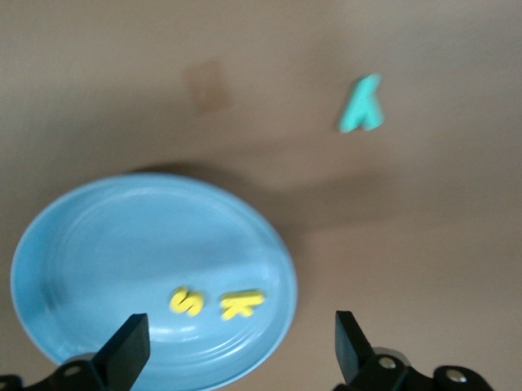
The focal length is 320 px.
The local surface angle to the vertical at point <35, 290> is 53 deg.
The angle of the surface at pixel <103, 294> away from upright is 85 deg.
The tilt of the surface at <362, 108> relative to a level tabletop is 6 deg.
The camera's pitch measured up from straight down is 22 deg.
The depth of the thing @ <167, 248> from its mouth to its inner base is 2.0 centimeters.
